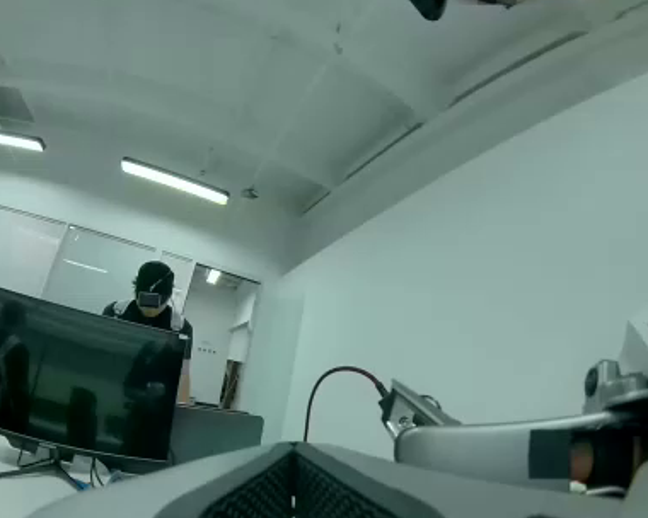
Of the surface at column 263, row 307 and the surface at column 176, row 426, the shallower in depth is the surface at column 176, row 426.
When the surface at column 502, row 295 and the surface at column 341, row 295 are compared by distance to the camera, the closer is the surface at column 502, row 295.
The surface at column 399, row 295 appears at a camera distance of 1.63m.
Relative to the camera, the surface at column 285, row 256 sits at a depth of 3.68m.
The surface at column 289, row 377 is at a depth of 2.34m.
